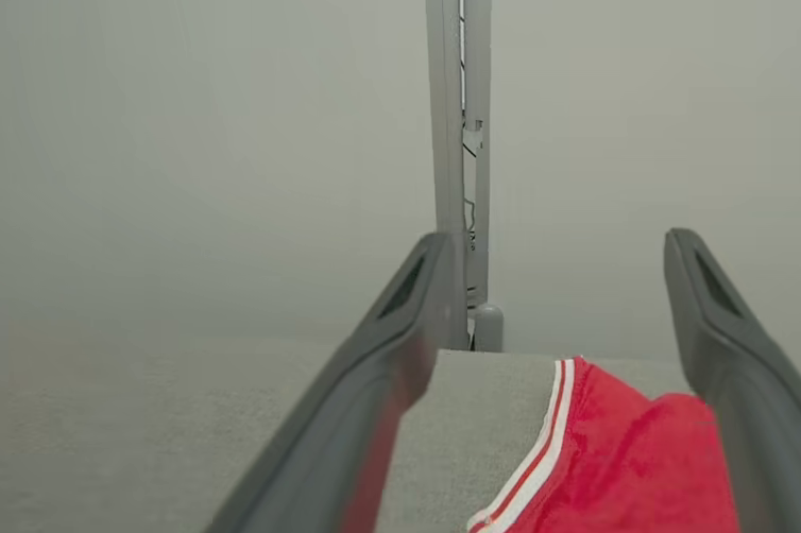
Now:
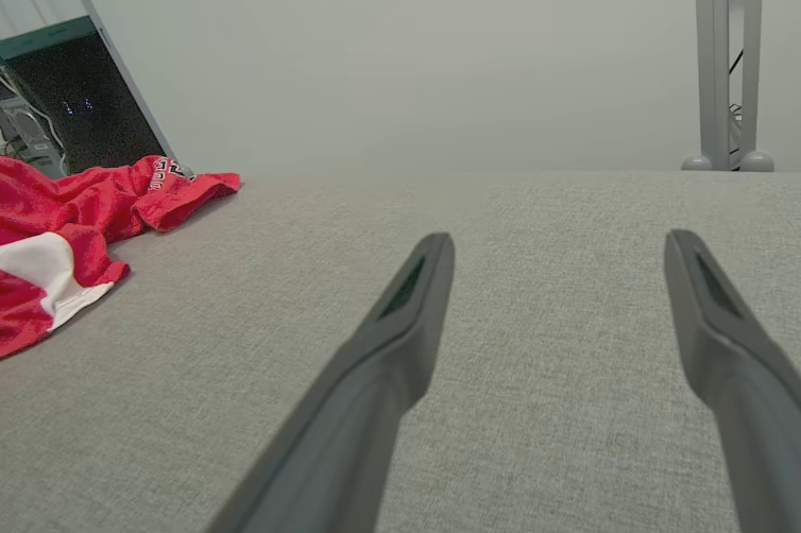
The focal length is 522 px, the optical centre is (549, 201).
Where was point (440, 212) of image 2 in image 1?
[103, 400]
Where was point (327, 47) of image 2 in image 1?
[42, 153]
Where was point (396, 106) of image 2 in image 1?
[120, 224]
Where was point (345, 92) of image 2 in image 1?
[59, 203]
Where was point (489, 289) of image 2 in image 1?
[117, 509]
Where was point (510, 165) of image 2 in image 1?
[248, 295]
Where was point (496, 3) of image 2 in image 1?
[243, 141]
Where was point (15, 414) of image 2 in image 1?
out of view
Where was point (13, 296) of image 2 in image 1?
out of view
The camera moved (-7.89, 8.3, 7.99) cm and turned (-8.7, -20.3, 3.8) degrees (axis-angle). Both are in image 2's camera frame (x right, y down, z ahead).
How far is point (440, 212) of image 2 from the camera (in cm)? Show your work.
Match in image 1: (103, 400)
Lens distortion: too large to triangulate
Estimated depth ≈ 37.3 cm
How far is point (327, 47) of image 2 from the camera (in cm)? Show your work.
Match in image 1: (42, 153)
Lens distortion: too large to triangulate
Estimated depth ≈ 76.6 cm
